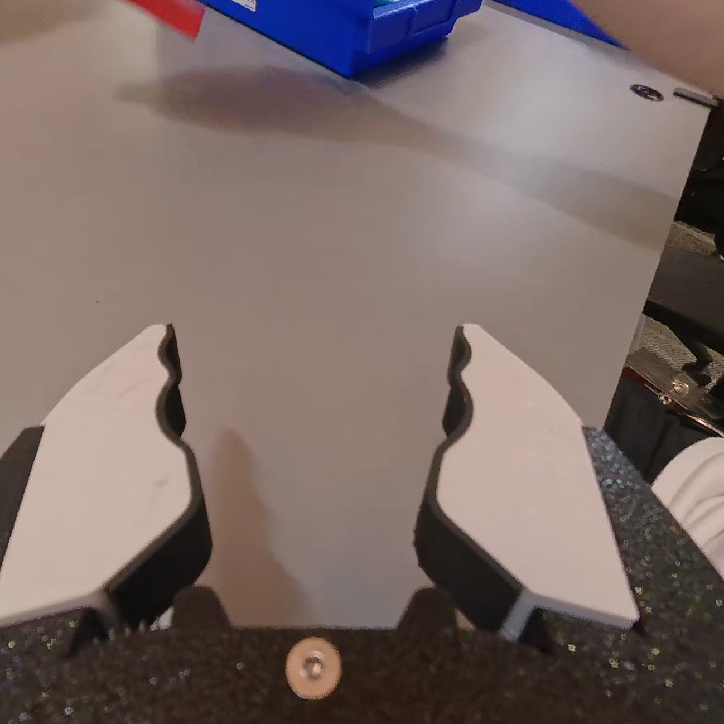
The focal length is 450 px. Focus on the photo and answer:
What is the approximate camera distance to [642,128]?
1.480 ft

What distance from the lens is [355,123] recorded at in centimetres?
35.4

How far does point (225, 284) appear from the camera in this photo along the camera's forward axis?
23.1 cm

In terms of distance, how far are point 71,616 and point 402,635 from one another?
42mm

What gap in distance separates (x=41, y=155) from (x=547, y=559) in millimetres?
333

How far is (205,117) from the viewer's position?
0.32m

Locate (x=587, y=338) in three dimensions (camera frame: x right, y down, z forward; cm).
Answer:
(12.3, -1.3, 26.6)

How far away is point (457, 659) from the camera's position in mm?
51

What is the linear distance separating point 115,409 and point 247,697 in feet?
0.20

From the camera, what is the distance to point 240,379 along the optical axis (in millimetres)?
201

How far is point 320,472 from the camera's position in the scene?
0.606 feet

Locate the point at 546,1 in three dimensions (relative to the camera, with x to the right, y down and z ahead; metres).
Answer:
(0.257, -0.518, 0.676)

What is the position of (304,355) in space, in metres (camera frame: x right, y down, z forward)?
(-0.030, -0.003, 0.217)

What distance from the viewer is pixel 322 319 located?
0.23 meters

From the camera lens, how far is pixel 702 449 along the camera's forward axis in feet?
1.00
